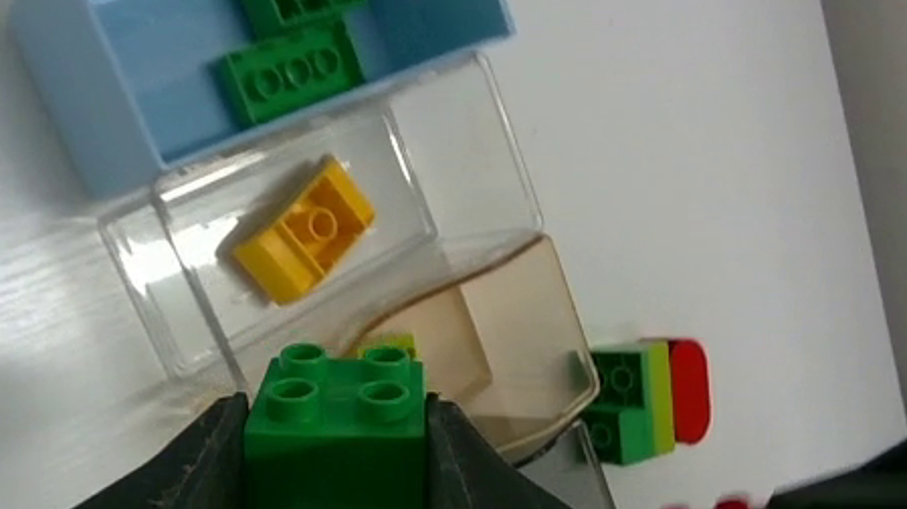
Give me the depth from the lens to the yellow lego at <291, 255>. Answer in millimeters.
319 millimeters
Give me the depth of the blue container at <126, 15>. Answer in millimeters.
300 millimeters
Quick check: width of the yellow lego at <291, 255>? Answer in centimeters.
3.1 centimeters
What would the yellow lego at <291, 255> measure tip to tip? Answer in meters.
0.057 meters
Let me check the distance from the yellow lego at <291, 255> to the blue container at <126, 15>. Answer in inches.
4.4 inches
